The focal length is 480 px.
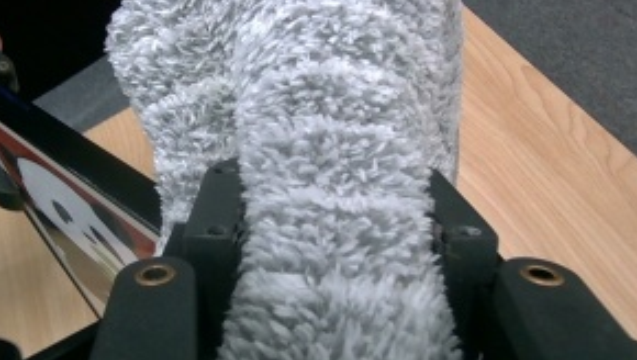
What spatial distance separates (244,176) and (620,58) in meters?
1.363

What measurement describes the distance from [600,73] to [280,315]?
1.332 metres

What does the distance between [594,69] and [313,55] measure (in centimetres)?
131.4

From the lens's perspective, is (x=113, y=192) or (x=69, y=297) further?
(x=69, y=297)

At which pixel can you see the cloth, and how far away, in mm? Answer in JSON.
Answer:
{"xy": [332, 130], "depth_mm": 87}

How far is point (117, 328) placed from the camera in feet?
0.194

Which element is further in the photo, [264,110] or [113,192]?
[113,192]

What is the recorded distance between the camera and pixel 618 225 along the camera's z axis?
1.274 feet

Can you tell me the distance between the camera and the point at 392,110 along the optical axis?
9.0cm

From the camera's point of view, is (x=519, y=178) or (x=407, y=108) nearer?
(x=407, y=108)

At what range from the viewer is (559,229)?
0.394m

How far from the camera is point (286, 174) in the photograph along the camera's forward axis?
3.39 inches

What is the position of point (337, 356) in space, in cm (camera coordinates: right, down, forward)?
(0.3, 2.7, 7.4)

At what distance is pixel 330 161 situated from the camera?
8.6 centimetres

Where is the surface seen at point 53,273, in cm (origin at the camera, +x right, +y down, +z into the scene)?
(-26.5, 9.4, 45.5)

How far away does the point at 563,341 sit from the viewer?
0.200 ft

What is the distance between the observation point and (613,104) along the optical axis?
3.769ft

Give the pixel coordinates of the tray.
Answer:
(73, 211)

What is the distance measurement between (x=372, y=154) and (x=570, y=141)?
0.398 m
